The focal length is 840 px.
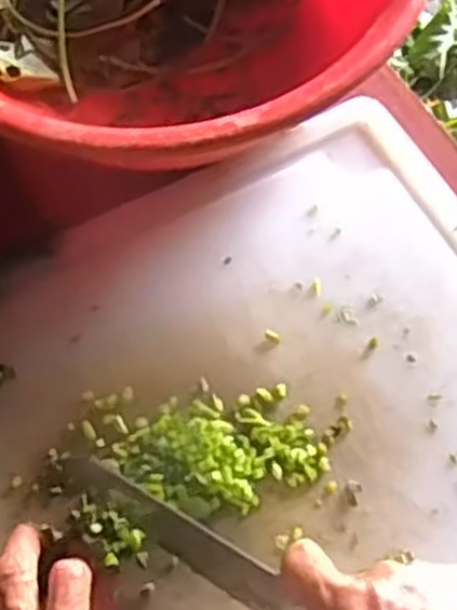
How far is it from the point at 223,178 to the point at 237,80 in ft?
0.293

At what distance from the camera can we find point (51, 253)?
20.67 inches

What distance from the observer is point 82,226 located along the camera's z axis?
0.532 meters

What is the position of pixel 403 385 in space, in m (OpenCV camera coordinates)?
(0.100, 0.046, 0.491)

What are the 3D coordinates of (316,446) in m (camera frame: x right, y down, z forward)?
(0.048, 0.077, 0.473)

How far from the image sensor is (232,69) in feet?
1.935

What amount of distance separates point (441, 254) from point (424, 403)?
0.322ft

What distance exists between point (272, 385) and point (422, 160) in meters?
0.184

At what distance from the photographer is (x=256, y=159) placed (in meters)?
0.551

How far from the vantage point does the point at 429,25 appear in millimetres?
1129

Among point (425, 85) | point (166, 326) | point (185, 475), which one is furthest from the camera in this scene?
point (425, 85)

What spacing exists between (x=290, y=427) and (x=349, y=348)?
6.0cm

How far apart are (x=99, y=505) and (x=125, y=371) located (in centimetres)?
7.8

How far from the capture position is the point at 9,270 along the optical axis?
1.695ft

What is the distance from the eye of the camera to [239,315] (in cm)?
51.0

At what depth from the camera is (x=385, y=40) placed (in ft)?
1.522

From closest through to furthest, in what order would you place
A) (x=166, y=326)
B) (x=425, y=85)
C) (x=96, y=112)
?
1. (x=166, y=326)
2. (x=96, y=112)
3. (x=425, y=85)

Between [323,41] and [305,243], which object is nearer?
[305,243]

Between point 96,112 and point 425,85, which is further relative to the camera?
point 425,85

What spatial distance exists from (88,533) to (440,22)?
0.916 m

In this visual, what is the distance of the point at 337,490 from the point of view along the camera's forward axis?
46.6cm

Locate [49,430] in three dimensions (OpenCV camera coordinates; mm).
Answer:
(-101, 71, 479)

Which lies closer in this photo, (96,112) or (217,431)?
(217,431)
